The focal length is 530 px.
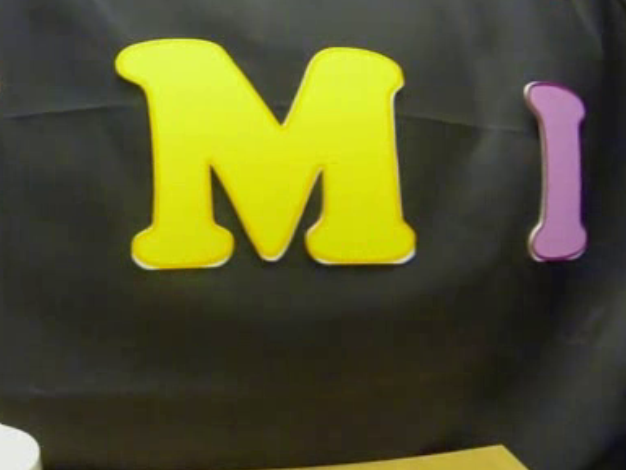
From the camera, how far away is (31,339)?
505 mm

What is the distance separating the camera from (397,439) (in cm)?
70.9

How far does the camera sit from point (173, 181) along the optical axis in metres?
0.55

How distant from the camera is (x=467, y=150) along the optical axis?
0.70 meters

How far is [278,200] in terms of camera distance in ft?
1.92

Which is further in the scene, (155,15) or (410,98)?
(410,98)

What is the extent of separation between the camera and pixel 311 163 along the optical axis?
23.45 inches

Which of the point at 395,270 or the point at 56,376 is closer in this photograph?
the point at 56,376

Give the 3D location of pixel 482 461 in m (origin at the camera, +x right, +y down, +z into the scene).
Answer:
(0.316, 0.368, 0.762)

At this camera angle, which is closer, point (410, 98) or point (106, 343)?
point (106, 343)

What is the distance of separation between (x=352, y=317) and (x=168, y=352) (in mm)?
228

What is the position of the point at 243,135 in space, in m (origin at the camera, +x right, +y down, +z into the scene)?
(-0.069, -0.123, 0.569)

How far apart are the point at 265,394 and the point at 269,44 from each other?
1.539ft

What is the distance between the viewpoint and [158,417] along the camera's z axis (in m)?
0.57

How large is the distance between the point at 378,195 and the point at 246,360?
0.27 meters

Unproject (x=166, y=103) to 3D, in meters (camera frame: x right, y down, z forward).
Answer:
(-0.145, -0.165, 0.544)

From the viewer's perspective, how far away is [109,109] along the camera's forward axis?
0.53m

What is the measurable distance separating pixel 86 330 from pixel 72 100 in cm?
30.0

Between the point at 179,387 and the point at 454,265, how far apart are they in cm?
40.3

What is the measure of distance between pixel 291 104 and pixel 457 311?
364 millimetres

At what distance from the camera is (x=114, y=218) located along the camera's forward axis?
534 millimetres
